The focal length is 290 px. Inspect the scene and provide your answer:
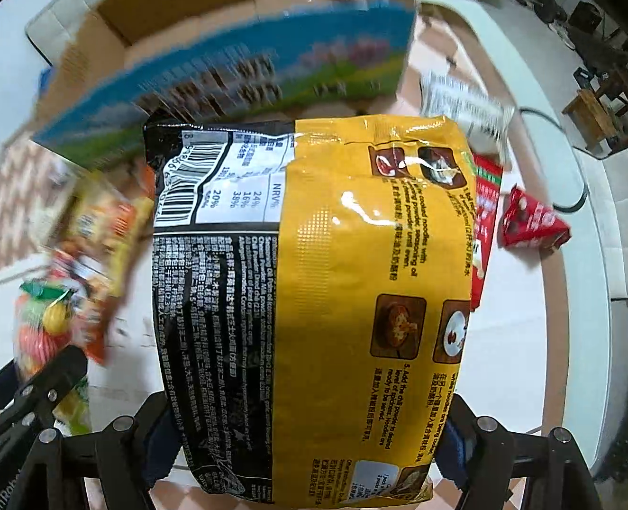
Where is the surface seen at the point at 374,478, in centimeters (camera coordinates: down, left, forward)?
(6.5, -1.9, 6.6)

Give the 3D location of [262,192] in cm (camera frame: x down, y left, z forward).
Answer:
(-1.5, 1.2, 6.7)

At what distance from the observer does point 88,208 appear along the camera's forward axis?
0.182m

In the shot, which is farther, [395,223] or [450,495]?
[450,495]

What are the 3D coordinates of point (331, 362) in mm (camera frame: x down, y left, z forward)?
(24, -4, 63)

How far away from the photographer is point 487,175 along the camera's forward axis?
0.156 meters

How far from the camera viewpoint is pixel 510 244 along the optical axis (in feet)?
0.482

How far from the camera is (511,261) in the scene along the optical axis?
0.145 metres

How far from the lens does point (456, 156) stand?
0.076 meters

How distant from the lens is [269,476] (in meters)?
0.068

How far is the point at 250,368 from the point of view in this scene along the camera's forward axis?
63mm

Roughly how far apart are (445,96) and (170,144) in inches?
7.04

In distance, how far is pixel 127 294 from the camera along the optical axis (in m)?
0.164

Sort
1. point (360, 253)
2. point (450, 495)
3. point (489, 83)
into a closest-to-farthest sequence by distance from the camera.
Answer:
point (360, 253)
point (450, 495)
point (489, 83)

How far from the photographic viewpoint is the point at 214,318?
6.2 centimetres

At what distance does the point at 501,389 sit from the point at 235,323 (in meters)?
0.159

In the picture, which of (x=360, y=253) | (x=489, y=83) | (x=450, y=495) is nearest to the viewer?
(x=360, y=253)

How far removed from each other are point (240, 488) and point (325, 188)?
95 millimetres

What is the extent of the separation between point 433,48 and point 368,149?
19.4cm

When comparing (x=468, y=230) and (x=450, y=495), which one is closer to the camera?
(x=468, y=230)

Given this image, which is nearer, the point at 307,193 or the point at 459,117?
the point at 307,193

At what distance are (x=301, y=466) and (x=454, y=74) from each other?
25.1 cm

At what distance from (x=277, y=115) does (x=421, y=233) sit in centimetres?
15.7
